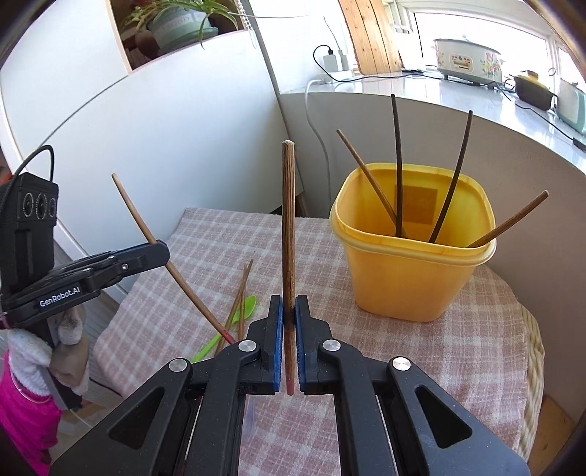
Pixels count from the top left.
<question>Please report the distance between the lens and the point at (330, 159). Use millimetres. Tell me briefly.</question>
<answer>About 487 mm from the camera.</answer>
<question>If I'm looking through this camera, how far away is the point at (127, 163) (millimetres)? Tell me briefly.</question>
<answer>Somewhere near 367 mm.</answer>
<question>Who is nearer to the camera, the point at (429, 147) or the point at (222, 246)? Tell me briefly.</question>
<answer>Closer: the point at (429, 147)</answer>
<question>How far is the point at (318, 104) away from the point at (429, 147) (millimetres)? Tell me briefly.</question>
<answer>I get 248 mm.</answer>
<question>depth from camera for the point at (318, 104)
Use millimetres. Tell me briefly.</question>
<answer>Close to 404 mm.</answer>
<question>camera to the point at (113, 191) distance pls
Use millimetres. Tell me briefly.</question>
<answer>I'd estimate 372 mm.</answer>
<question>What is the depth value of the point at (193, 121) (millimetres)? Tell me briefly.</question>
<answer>Its depth is about 414 mm.</answer>
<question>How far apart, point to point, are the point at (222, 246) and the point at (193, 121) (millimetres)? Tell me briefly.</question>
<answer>approx 289 mm</answer>
